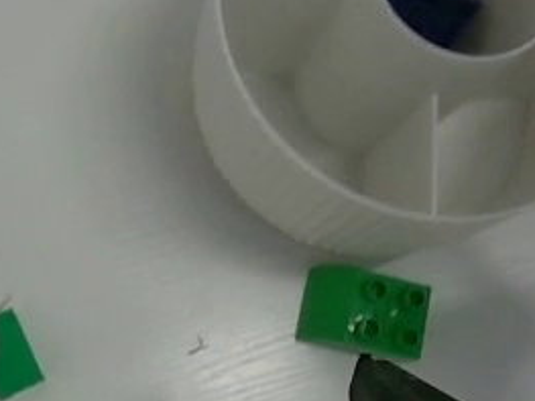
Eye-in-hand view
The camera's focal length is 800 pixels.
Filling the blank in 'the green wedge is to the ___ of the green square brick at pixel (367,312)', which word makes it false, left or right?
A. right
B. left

A

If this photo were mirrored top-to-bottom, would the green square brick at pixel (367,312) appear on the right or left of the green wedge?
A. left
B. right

B

